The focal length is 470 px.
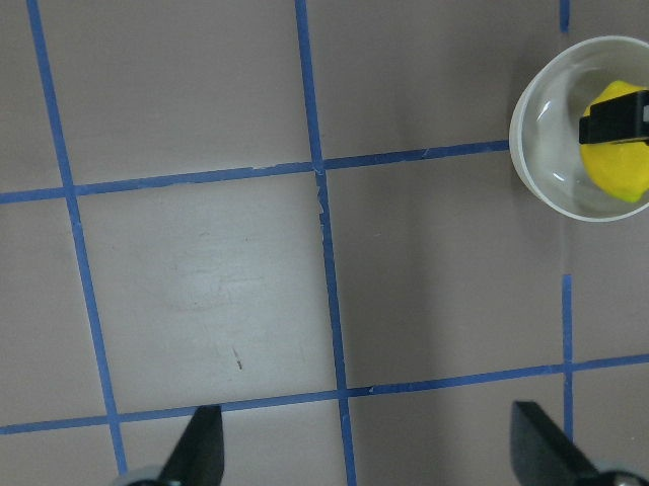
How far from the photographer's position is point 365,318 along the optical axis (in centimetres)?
48.4

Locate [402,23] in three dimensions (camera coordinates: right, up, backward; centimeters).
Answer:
(6.9, 20.5, -43.5)

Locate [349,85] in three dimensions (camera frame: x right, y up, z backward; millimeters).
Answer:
(21, 150, -443)

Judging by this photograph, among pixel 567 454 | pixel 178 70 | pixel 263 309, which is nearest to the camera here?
pixel 567 454

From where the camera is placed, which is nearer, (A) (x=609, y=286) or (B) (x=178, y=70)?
(B) (x=178, y=70)

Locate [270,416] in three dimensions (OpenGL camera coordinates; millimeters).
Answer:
(-60, -183, -500)

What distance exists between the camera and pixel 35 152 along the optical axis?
0.44 meters

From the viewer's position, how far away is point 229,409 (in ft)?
1.63

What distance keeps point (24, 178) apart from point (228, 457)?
350 millimetres

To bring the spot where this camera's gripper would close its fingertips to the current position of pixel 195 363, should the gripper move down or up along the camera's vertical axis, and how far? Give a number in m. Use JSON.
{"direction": "down", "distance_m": 0.066}

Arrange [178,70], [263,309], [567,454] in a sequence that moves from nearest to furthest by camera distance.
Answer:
[567,454] < [178,70] < [263,309]

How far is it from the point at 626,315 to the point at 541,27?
0.30 metres

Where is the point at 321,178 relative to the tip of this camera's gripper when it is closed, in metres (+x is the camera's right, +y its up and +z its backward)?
(-0.018, 0.122, -0.297)

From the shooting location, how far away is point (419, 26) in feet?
1.43

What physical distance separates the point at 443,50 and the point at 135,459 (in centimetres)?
52.3

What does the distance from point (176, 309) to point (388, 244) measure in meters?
0.22

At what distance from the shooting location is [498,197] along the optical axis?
18.34 inches

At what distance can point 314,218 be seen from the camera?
46.4cm

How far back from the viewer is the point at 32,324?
47.4cm

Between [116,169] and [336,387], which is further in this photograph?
[336,387]

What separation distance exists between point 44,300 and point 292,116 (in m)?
0.31

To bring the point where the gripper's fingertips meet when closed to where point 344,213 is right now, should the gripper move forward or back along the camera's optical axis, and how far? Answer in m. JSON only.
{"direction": "forward", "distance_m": 0.304}

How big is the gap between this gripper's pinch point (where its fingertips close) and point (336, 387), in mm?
348

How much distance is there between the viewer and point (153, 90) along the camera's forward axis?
0.44 metres

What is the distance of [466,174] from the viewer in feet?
1.51

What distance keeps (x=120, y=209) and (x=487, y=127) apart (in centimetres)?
36.4

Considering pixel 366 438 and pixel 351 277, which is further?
pixel 366 438
